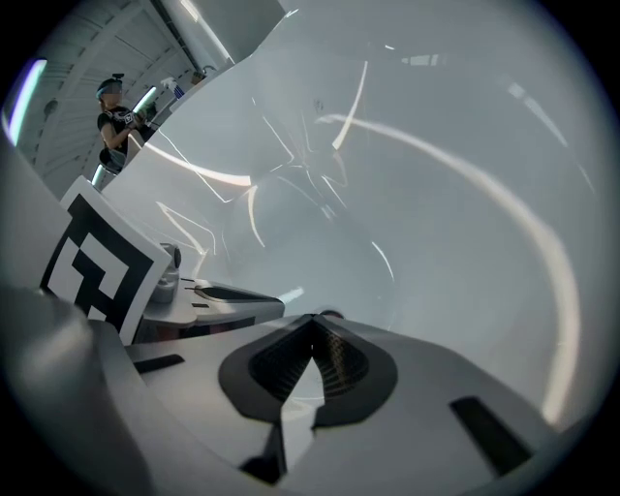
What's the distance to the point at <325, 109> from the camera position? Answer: About 227 millimetres
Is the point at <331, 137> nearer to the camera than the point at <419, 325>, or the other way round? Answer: The point at <419, 325>
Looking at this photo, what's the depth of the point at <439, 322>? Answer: About 132 millimetres
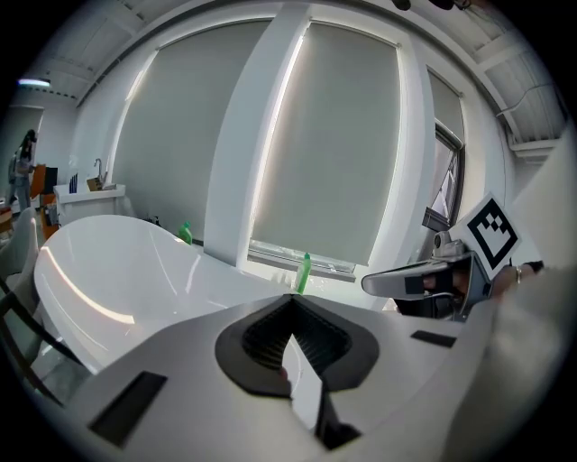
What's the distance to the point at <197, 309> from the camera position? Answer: About 602 millimetres
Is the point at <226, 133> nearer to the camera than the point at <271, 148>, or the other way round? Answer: The point at <226, 133>
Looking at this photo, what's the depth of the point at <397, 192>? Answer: About 650 millimetres
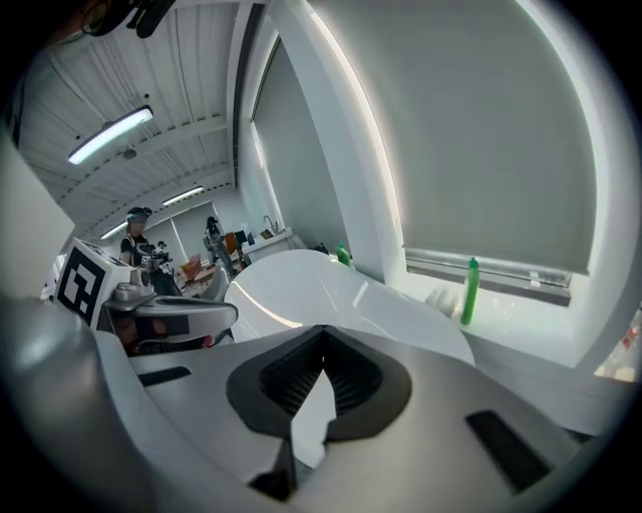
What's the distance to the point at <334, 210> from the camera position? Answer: About 1048 millimetres
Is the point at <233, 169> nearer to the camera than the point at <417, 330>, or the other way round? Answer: The point at <417, 330>
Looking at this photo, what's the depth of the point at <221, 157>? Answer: About 2642 millimetres
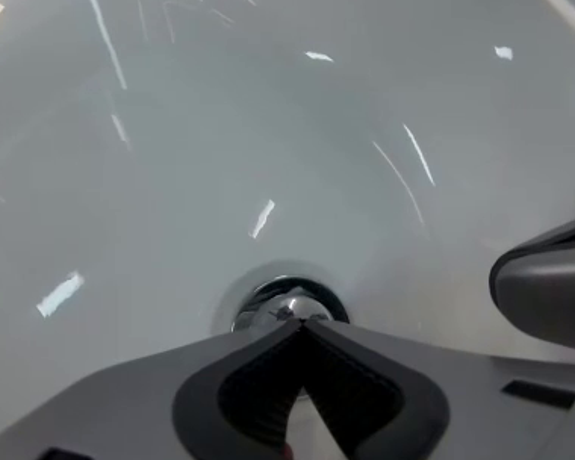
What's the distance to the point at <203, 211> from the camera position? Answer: About 127 millimetres
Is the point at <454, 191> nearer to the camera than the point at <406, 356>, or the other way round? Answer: The point at <406, 356>
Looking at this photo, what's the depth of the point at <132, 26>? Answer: About 127 millimetres
